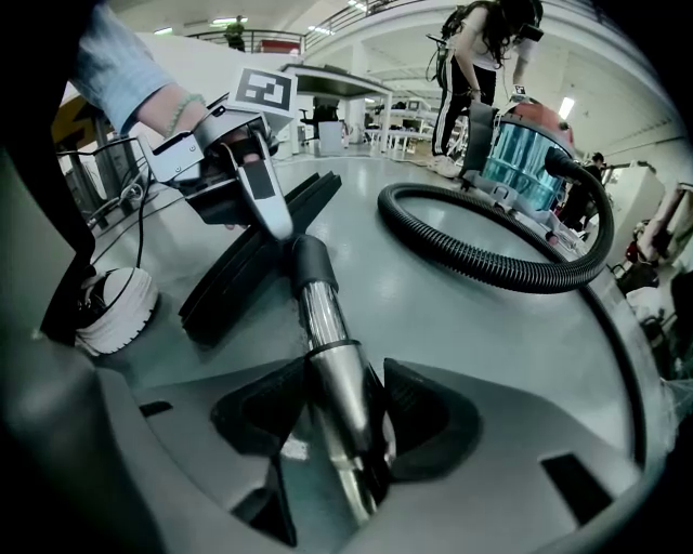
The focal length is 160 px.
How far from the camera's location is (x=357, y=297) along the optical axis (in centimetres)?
17.0

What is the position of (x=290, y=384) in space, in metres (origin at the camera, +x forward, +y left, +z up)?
(0.076, 0.030, -0.056)

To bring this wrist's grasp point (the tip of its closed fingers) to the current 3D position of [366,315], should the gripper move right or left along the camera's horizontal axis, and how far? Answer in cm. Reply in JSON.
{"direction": "right", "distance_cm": 2.6}

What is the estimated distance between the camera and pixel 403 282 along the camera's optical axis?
0.609ft

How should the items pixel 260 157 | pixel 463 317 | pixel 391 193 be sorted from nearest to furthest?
1. pixel 260 157
2. pixel 463 317
3. pixel 391 193

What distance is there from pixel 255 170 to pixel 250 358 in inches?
6.54

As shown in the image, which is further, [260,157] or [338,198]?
[338,198]

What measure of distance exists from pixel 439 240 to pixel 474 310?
96mm

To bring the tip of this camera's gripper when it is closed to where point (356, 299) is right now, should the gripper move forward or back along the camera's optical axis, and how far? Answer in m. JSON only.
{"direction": "forward", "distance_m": 0.061}

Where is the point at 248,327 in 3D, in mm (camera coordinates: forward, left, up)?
(141, 95, -45)

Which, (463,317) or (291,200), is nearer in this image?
(463,317)

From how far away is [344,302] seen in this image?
6.48 inches

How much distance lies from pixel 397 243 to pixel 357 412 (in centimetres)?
22.2

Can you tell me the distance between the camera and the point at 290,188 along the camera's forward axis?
42.3 centimetres

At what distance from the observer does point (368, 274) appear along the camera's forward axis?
0.635ft

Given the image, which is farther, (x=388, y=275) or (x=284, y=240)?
(x=388, y=275)

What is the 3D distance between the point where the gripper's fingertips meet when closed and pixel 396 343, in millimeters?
59

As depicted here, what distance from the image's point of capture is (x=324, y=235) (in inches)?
9.79

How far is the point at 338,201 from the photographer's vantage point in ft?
1.143

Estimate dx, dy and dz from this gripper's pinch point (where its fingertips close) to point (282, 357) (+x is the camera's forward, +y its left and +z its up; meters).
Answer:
(0.018, 0.047, -0.012)

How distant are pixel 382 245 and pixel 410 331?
137 mm

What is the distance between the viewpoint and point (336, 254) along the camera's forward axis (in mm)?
216

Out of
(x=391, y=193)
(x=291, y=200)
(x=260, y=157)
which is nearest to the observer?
(x=260, y=157)

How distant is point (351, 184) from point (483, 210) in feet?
1.359

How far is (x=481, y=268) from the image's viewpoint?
158 millimetres

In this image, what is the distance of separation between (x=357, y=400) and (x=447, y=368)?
0.090 metres

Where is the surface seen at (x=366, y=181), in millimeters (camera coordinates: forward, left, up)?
(499, -67, 336)
